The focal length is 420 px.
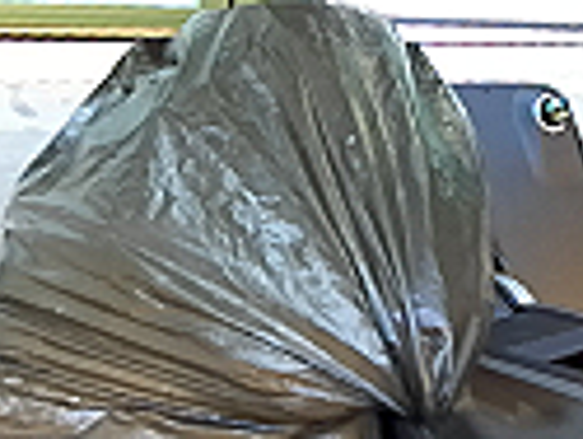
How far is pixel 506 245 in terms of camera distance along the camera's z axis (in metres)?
0.517

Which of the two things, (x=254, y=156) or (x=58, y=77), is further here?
(x=58, y=77)

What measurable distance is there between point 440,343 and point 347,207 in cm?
5.7

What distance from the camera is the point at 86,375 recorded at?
0.426 feet

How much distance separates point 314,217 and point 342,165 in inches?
1.38

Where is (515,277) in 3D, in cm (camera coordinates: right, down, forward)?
(27.8, 7.3, 50.5)

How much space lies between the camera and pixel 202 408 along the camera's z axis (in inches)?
5.39

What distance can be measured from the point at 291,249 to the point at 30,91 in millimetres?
750

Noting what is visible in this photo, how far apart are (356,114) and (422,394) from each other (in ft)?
0.332

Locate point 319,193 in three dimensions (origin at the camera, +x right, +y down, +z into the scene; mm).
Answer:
(10, -9, 143)

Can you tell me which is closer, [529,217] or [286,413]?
[286,413]

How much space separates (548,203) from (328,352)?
1.782ft

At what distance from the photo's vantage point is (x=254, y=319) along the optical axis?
12.7cm

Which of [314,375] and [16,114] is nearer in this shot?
[314,375]

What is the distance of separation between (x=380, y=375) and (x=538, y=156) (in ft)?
1.815

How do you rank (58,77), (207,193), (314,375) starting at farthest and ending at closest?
(58,77) → (207,193) → (314,375)

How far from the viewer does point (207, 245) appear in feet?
0.471

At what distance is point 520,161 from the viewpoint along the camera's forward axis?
54.8cm

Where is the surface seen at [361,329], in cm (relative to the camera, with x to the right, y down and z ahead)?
(2.0, 3.1, 11.9)

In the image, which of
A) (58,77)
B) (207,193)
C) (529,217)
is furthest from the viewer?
(58,77)

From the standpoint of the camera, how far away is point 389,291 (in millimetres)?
123

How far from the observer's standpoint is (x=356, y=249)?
0.128m

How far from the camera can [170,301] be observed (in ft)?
0.456
